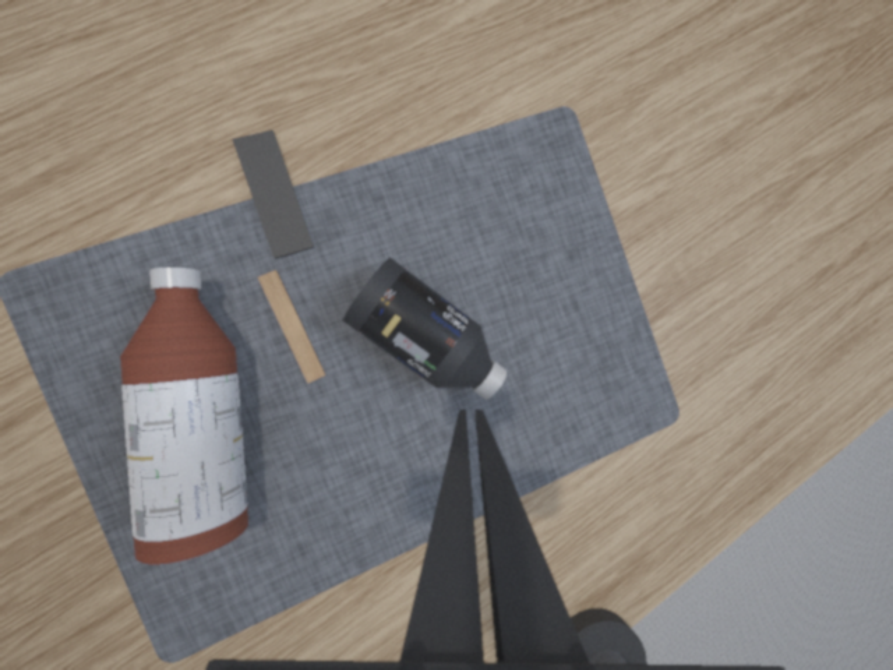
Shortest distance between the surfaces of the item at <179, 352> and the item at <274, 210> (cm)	5.4 cm
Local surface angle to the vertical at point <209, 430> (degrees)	44°
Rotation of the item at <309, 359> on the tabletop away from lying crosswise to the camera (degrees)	66°
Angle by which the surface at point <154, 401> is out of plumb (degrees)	85°
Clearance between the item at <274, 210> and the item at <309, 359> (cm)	1.1 cm
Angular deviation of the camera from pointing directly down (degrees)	10°
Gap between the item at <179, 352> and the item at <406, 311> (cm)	8.1 cm
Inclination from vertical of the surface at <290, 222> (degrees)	90°
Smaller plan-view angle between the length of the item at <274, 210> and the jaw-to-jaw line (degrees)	71°
